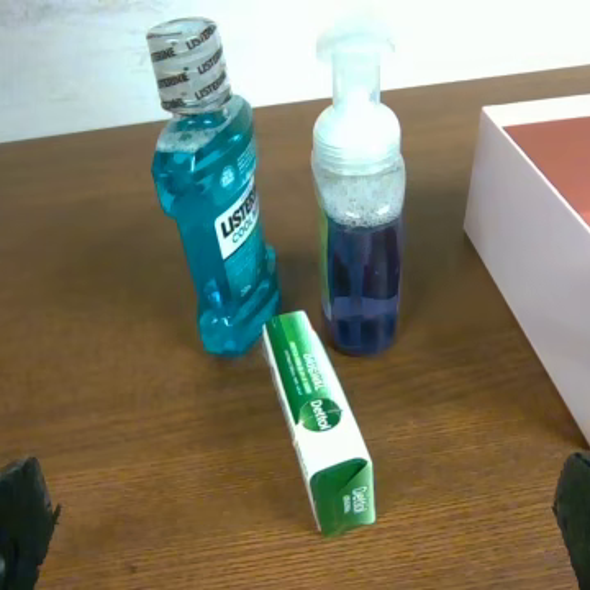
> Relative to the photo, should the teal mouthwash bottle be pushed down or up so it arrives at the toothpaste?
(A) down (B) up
A
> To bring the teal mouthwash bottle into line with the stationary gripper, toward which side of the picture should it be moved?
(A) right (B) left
A
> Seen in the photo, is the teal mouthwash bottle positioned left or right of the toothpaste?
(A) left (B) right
A
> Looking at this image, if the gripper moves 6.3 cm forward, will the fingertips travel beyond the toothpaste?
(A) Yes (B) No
B
